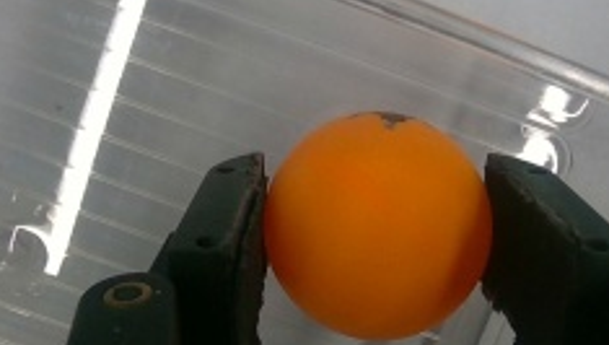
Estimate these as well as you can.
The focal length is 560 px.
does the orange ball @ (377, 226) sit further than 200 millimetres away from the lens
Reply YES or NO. NO
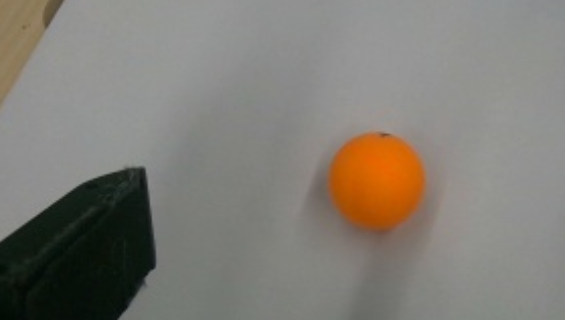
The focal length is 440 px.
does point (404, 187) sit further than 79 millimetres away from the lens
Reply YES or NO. YES
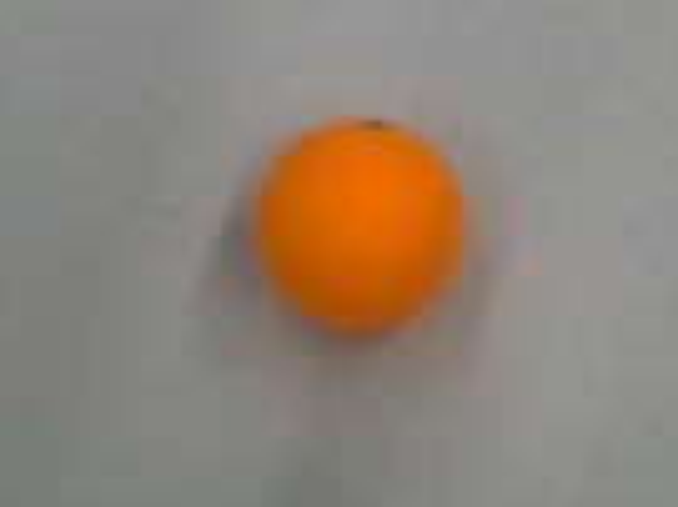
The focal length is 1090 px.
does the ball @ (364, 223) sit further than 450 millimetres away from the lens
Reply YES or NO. NO
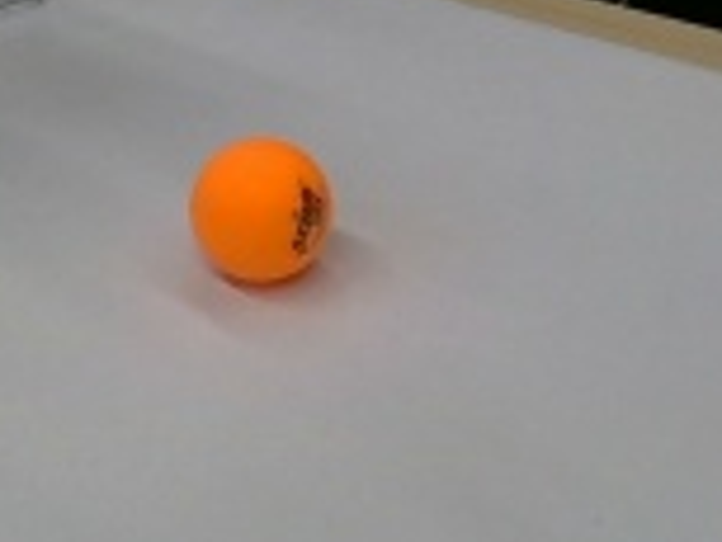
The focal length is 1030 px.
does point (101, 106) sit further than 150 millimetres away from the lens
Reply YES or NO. YES
